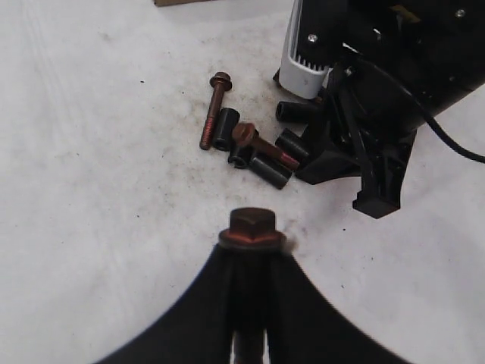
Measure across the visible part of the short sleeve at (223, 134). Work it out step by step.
Physical size ≈ 3.7 cm
Opposite edges: (219, 149), (231, 108)
Size in pixels = √((231 - 219)² + (149 - 108)²) = 43 px
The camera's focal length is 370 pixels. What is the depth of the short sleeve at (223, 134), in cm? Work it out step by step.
Distance = focal length × physical size / size in pixels = 370 × 3.7 / 43 = 31.8 cm
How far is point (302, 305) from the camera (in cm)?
8.0
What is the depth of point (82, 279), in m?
0.244
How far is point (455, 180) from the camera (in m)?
0.374
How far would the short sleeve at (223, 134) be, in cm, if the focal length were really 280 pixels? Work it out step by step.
Distance = focal length × physical size / size in pixels = 280 × 3.7 / 43 = 24.1 cm
